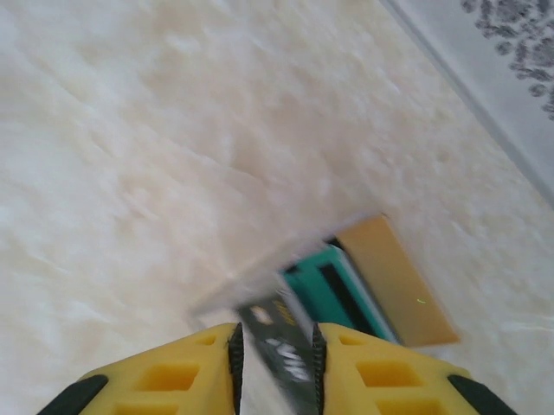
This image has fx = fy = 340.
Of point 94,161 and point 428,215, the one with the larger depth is point 428,215.
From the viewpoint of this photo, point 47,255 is 19.9 centimeters away.
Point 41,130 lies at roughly 21.3 centimeters from the camera.
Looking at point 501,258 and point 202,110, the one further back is point 501,258.
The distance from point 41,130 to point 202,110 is 10.6 centimeters.
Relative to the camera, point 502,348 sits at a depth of 31.7 centimeters.
